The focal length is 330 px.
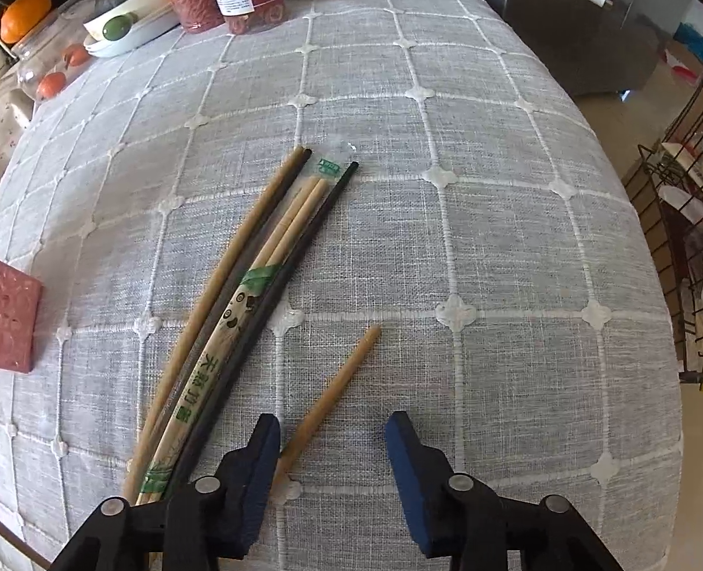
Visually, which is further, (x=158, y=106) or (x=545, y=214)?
(x=158, y=106)

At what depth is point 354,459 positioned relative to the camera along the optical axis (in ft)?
0.369

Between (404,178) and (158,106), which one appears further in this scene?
(158,106)

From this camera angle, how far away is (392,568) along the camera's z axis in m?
0.093

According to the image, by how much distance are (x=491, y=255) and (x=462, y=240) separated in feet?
0.048

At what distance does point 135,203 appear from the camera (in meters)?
0.167

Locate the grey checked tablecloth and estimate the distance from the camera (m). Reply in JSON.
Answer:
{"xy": [440, 120], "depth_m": 0.168}

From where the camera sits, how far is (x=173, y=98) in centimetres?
20.0

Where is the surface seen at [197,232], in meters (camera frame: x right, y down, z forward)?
(-0.077, -0.029, 0.154)

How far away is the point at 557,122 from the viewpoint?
0.544ft

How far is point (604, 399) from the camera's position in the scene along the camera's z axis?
0.356ft

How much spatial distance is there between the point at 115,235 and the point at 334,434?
0.168 m

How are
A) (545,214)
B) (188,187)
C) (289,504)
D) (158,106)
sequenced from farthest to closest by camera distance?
1. (158,106)
2. (188,187)
3. (545,214)
4. (289,504)

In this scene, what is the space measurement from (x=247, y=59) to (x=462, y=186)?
193 millimetres

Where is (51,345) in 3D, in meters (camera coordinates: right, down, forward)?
(-0.185, 0.028, 0.140)

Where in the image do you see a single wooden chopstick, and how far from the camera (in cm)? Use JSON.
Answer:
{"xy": [333, 389], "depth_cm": 12.1}

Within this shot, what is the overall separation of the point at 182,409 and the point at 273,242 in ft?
0.266

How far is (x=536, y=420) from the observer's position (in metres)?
0.111

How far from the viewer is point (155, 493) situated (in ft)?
0.335
